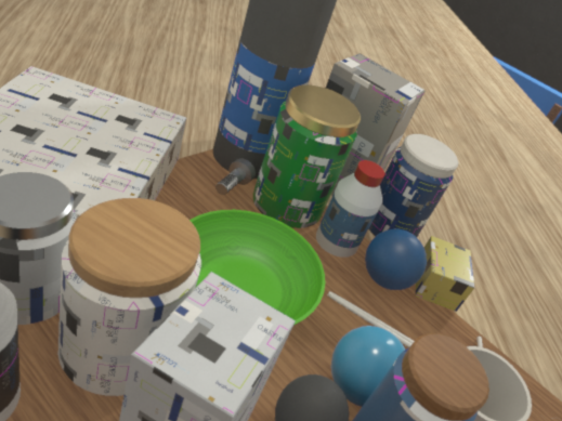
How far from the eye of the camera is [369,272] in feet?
1.771

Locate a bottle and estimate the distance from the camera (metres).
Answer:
[351,210], 0.535 metres

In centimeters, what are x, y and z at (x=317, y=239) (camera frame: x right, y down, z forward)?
(4.4, 3.4, 58.5)

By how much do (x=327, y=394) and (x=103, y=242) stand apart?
0.189 metres

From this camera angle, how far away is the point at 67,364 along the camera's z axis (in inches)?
15.03

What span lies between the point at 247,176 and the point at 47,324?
0.889 ft

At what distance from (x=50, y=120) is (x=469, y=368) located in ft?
1.445

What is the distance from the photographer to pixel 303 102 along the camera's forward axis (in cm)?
51.7

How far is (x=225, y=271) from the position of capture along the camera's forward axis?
510mm

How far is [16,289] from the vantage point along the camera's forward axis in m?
0.386

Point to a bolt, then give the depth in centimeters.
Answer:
[237, 176], 60.0 centimeters

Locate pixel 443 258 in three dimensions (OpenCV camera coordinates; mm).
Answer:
(183, 54, 557)

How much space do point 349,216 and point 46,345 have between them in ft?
0.978

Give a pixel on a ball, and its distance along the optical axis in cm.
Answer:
(395,259), 51.5 cm

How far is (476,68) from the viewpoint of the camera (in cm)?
126.3

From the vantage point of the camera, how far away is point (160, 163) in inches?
20.84

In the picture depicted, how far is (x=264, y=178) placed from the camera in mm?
568
